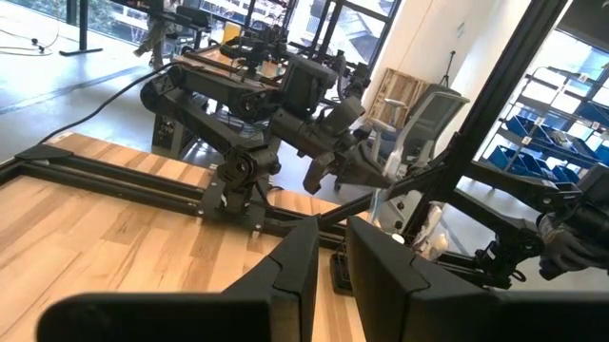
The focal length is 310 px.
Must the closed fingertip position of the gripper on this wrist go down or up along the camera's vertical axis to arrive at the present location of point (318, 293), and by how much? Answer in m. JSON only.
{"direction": "down", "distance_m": 0.179}

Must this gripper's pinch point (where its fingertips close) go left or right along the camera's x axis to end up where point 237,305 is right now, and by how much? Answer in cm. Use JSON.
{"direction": "left", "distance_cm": 1.8}

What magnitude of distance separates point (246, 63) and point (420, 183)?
4.839ft

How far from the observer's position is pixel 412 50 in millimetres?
4150

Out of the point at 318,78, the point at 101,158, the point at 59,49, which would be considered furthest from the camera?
the point at 59,49

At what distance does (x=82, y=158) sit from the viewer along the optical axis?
23.23 inches

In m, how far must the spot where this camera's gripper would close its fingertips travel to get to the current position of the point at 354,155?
0.346

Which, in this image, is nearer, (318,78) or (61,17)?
(318,78)

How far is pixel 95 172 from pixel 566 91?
5.178m

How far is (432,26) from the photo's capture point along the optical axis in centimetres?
399.7

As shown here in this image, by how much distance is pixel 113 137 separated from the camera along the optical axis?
233.3cm

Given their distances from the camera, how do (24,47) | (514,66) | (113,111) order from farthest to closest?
(24,47), (113,111), (514,66)

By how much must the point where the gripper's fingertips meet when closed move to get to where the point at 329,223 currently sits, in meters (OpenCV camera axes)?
(0.036, 0.079, 0.496)

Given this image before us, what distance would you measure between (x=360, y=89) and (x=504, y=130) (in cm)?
350.1

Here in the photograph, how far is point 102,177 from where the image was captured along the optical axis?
1.874 feet

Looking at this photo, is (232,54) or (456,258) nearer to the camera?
(456,258)

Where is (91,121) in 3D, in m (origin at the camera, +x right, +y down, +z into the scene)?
(-1.726, -0.426, 2.455)

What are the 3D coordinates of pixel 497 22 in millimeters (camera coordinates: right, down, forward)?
(2350, -1871, 3755)

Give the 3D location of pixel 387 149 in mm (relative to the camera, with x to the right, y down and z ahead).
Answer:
(649, -195, 2462)

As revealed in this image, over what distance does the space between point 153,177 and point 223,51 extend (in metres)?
1.322

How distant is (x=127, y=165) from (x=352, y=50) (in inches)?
162.79

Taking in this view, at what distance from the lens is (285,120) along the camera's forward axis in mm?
478

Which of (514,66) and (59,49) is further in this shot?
(59,49)

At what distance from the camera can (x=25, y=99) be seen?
240.7 cm

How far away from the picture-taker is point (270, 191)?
0.748 m

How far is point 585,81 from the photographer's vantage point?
3.875 metres

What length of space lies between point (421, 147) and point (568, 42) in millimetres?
3094
